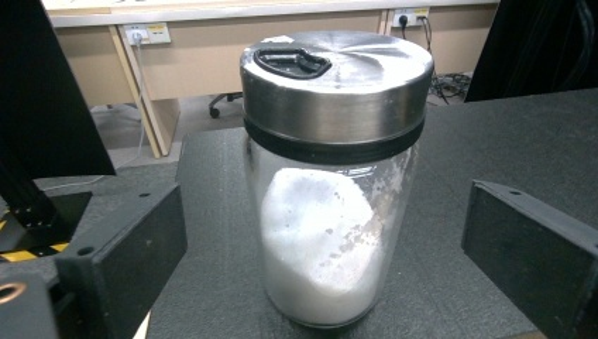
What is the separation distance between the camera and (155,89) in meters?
1.445

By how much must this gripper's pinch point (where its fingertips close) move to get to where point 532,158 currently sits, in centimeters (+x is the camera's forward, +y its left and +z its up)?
(14.2, -18.6, 1.7)

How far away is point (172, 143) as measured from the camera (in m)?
1.739

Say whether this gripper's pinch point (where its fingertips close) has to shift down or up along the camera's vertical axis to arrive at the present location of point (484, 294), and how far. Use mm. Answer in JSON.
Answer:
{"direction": "down", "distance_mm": 59}

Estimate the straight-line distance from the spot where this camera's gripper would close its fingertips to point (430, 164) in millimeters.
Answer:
176

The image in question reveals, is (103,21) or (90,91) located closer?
(103,21)

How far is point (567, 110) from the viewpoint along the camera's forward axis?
12.02 inches

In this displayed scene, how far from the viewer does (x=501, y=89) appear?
4.337ft

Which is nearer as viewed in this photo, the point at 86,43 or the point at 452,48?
the point at 86,43

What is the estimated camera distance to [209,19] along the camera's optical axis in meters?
1.292

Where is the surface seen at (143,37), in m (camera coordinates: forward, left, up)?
(1.292, 0.663, 0.562)

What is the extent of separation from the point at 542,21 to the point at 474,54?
590 mm

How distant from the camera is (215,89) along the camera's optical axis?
1479 mm

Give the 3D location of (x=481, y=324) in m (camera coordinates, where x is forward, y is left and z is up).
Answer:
(0.150, -0.090, -0.076)

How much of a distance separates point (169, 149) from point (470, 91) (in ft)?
5.050

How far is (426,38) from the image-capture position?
1.594 meters

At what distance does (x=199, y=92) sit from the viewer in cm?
147.6

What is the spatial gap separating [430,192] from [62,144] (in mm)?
1034

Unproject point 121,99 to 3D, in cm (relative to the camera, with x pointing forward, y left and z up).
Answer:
(146.0, 85.0, 33.7)

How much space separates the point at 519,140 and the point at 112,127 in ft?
6.958

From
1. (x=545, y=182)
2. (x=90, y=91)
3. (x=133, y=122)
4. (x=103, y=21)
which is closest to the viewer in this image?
(x=545, y=182)

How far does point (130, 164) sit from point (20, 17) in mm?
1013

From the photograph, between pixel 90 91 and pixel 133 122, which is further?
pixel 133 122

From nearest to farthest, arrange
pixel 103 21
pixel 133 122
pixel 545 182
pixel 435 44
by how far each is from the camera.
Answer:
pixel 545 182
pixel 103 21
pixel 435 44
pixel 133 122

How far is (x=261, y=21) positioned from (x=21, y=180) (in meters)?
1.110

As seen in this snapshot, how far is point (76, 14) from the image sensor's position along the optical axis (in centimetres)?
122.2

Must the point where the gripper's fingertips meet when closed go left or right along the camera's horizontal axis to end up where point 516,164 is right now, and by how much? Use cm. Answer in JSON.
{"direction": "right", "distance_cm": 17.1}
